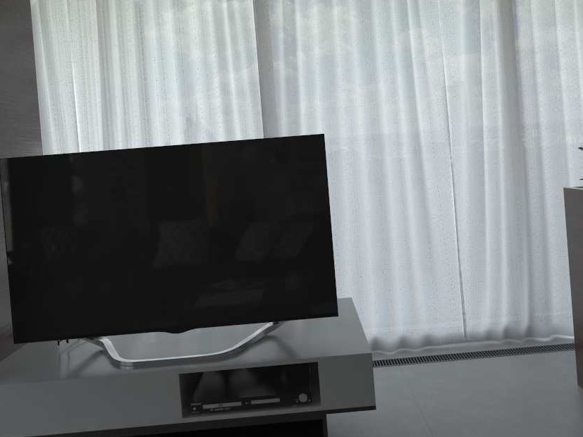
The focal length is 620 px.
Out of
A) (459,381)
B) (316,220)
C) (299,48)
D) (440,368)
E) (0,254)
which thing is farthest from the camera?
(299,48)

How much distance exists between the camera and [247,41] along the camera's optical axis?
3.64m

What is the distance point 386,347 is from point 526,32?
2062 millimetres

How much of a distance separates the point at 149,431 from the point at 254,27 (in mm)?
2347

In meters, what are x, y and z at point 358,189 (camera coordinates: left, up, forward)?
(-0.40, 0.17, 3.69)

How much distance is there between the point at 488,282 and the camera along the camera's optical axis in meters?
3.77

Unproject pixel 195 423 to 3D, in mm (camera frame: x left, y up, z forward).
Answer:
(332, -711, 2256)

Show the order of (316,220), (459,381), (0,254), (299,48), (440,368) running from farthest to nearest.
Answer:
1. (299,48)
2. (440,368)
3. (459,381)
4. (0,254)
5. (316,220)

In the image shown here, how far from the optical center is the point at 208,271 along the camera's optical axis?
95.0 inches

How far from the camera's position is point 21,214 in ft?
7.88

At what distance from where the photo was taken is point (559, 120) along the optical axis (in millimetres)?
3601

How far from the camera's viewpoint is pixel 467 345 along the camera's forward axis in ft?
12.5

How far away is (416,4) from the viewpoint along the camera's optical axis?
3561mm

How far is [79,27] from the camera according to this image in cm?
366

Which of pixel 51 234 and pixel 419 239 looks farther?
pixel 419 239

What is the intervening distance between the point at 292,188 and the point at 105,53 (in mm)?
1856

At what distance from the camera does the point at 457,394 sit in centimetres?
308

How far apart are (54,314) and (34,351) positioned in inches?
12.1

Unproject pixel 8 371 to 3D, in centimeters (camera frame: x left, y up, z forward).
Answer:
(104, -56, 241)

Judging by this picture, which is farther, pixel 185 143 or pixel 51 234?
pixel 185 143

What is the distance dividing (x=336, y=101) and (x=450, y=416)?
1.82 metres

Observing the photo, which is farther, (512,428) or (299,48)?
(299,48)

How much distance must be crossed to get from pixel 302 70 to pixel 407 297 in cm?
150
